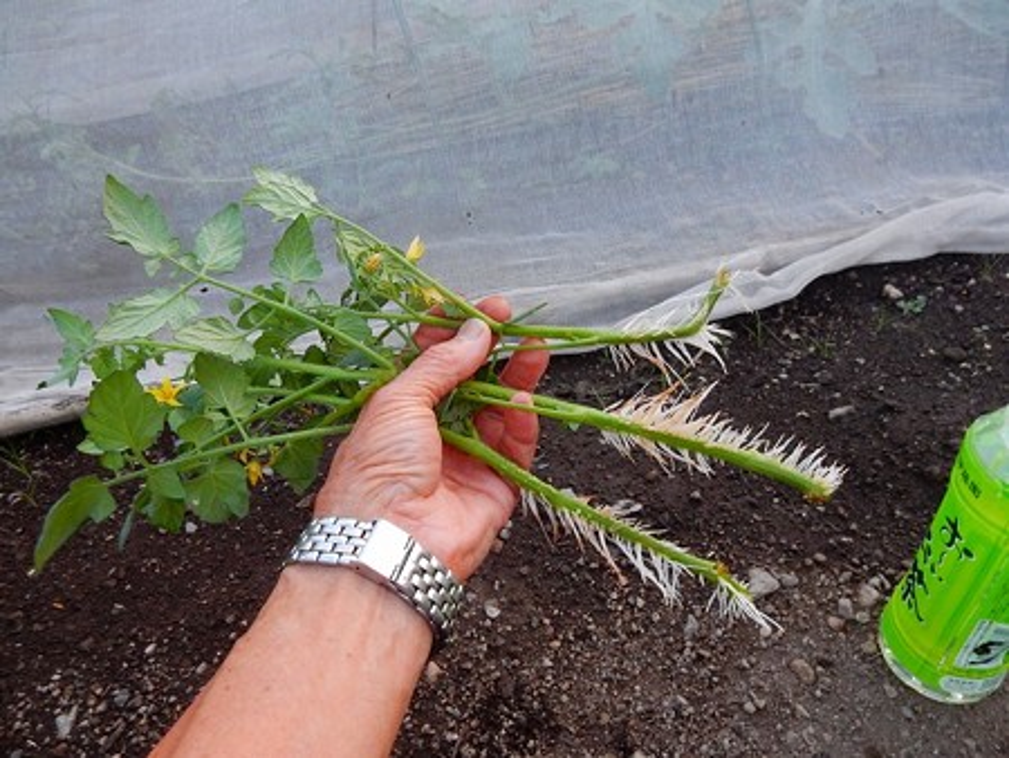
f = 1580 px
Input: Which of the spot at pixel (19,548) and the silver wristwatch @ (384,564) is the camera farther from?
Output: spot at pixel (19,548)
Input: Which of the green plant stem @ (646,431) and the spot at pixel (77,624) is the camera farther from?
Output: spot at pixel (77,624)
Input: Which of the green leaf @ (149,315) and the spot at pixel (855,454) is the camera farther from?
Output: spot at pixel (855,454)
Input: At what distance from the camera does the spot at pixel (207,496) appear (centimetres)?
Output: 62.4
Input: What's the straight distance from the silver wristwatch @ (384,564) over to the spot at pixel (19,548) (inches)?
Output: 13.0
